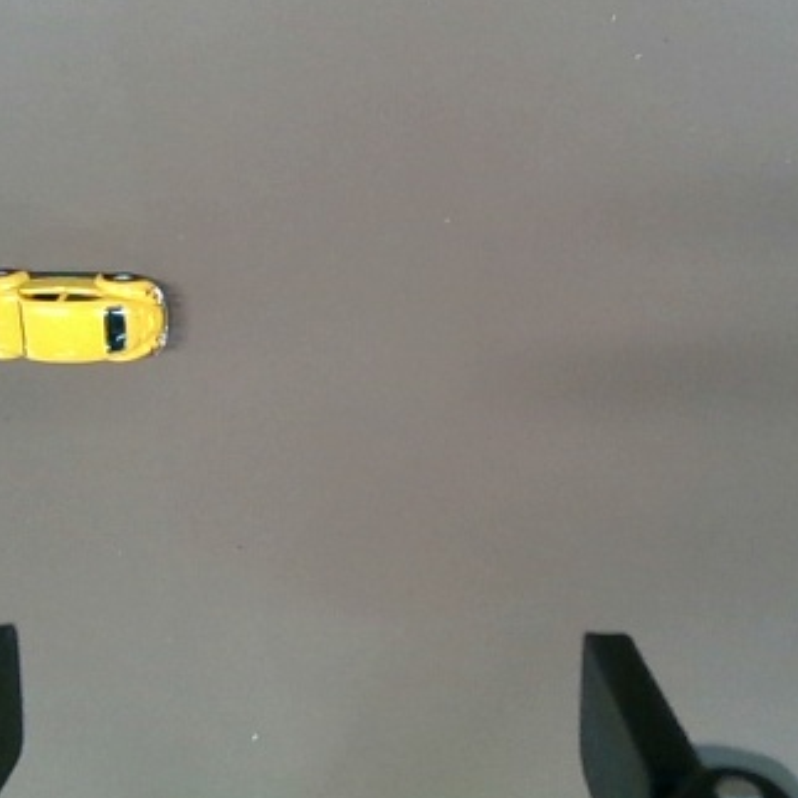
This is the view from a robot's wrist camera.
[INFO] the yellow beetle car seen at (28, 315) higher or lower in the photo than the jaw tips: higher
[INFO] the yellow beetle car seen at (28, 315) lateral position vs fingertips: left 0.167 meters
